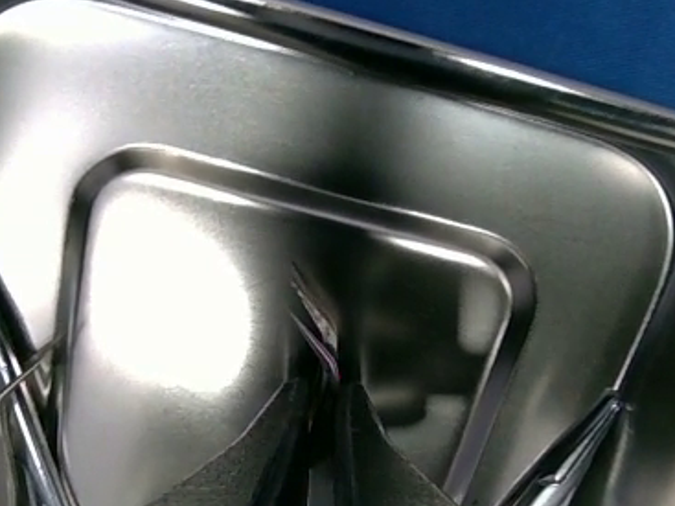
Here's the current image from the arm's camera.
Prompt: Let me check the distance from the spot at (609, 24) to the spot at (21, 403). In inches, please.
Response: 5.5 inches.

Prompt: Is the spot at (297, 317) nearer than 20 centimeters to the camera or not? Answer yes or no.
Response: Yes.

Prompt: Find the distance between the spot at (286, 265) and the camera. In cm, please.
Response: 14.5 centimeters.

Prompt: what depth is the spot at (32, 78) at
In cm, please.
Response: 13.5 centimeters.

